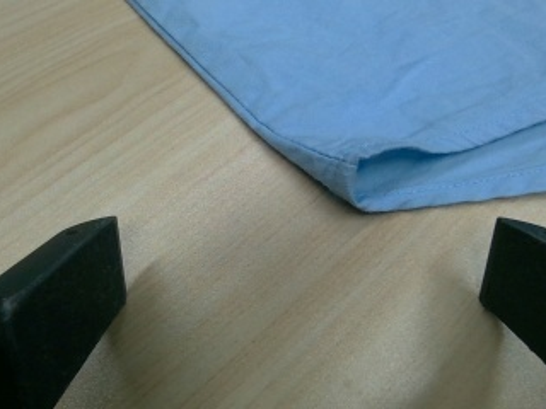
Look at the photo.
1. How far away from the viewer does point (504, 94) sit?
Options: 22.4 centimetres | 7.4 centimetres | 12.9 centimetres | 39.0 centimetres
12.9 centimetres
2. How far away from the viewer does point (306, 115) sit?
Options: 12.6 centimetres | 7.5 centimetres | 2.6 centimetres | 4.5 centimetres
12.6 centimetres
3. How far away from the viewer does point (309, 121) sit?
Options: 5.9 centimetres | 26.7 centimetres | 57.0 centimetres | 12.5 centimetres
12.5 centimetres
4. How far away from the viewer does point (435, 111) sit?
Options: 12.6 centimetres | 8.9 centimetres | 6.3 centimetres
12.6 centimetres
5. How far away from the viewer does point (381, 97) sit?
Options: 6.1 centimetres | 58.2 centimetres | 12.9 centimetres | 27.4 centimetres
12.9 centimetres
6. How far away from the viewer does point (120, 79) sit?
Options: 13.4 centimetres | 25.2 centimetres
13.4 centimetres
